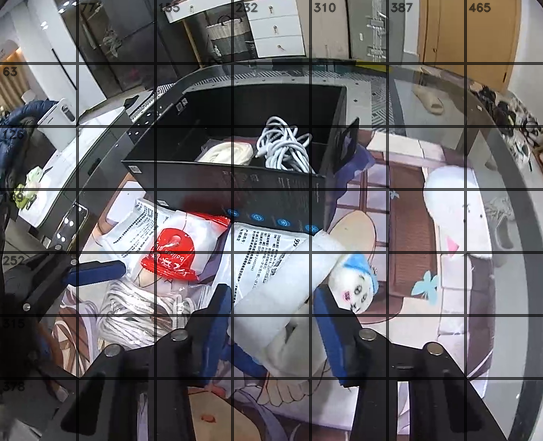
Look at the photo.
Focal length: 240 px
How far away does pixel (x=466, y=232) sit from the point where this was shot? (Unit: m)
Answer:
About 0.157 m
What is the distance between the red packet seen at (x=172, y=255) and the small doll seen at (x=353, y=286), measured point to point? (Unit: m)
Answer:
About 0.135 m
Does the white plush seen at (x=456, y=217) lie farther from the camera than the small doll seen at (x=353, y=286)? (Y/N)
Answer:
Y
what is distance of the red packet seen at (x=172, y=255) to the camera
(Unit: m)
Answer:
About 0.173 m
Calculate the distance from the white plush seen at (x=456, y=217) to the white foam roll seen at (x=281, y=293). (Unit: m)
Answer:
About 0.177 m
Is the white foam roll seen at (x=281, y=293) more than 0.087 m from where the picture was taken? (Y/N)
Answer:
Y
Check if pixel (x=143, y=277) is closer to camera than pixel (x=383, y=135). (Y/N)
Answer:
Y
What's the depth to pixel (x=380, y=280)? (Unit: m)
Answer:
About 0.154 m
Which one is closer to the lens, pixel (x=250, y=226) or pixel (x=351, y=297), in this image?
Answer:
Pixel (x=351, y=297)
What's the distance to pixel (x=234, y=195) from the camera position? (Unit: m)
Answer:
About 0.165 m
